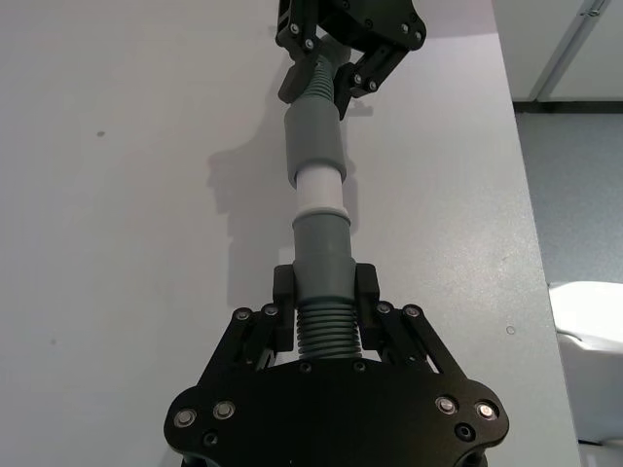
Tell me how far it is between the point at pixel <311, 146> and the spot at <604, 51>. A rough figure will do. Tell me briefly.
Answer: Straight line: 148 centimeters.
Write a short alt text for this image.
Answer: Two black grippers holding a grey-and-white tube
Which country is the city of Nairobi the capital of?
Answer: Kenya
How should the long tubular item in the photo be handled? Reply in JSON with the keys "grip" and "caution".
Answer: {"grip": "Hold it gently by a smooth, rigid section", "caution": "Avoid pulling hard or twisting the ribbed parts"}
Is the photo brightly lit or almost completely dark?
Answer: Fairly brightly lit
